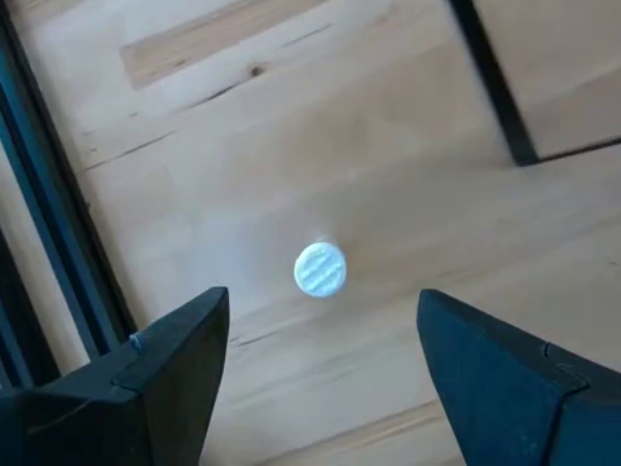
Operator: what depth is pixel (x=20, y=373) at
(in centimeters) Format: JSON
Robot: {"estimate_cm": 21.5}
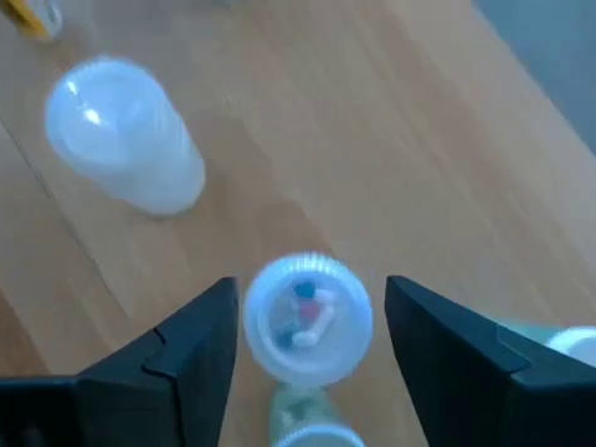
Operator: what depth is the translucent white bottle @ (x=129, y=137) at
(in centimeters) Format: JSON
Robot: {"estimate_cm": 9.9}
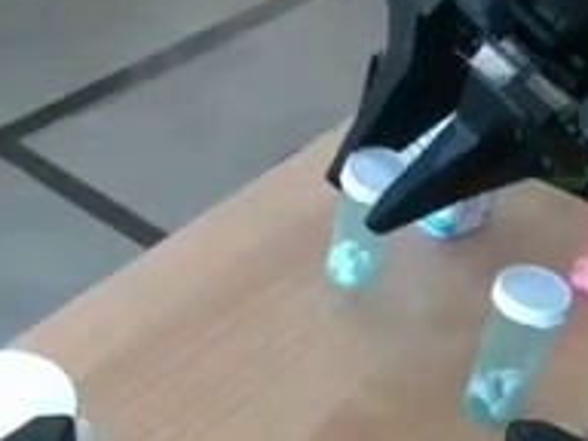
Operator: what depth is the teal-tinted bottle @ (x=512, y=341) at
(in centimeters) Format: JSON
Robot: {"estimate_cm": 35.7}
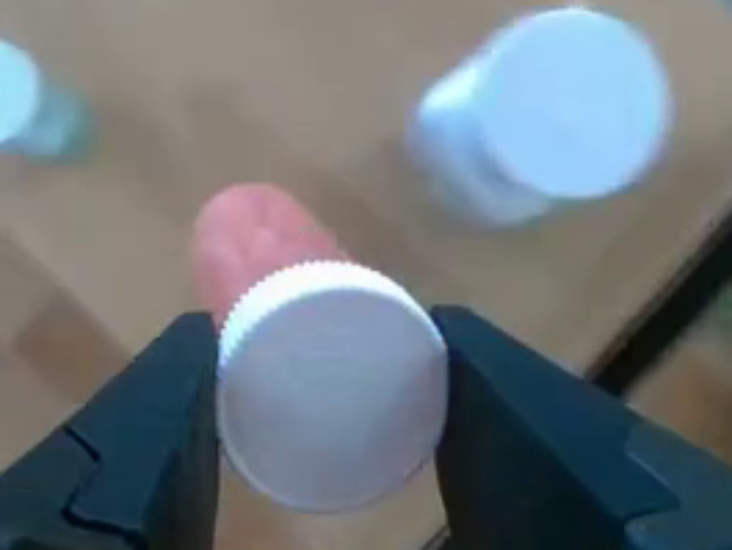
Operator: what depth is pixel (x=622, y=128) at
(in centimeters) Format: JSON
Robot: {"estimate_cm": 18.8}
